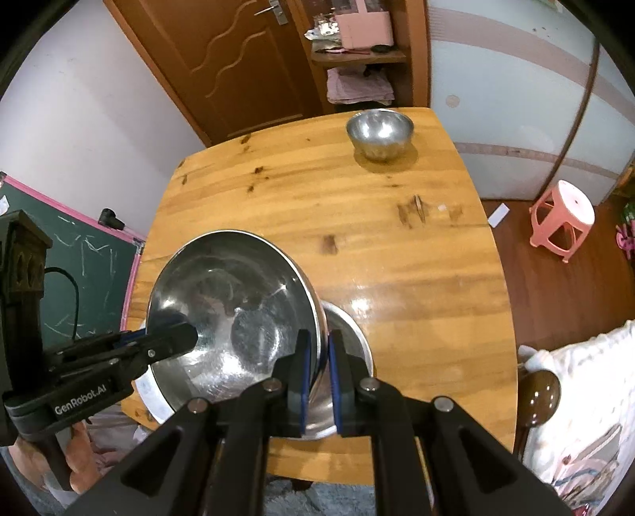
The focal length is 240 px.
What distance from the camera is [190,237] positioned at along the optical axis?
1.358 ft

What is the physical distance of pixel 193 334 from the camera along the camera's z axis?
151 millimetres

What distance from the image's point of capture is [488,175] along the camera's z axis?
846 millimetres

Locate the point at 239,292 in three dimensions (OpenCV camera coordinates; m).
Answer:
(-0.053, 0.013, 0.157)

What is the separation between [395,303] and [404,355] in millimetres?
63

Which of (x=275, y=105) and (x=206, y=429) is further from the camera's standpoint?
(x=275, y=105)

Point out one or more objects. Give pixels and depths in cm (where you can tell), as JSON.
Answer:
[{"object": "pink plastic stool", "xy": [564, 214]}, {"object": "medium steel bowl", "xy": [353, 337], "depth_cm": 23.0}, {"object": "green chalkboard", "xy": [79, 258]}, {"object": "small steel bowl", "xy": [379, 133], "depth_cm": 35.7}, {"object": "table", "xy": [397, 258], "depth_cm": 30.2}, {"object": "wooden door", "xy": [238, 60]}]

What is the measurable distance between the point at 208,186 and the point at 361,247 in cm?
35.9

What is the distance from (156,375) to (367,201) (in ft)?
1.10

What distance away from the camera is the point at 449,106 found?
58.2cm

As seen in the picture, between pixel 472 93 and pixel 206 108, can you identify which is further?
pixel 206 108

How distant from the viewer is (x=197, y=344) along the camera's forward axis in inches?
6.01

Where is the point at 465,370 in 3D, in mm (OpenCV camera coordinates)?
(170, 113, 228)

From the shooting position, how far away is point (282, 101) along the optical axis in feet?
3.85

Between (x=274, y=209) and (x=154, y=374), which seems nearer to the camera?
(x=154, y=374)

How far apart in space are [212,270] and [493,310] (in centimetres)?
30.8

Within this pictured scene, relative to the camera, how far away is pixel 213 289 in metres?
0.16

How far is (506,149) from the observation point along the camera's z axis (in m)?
0.68
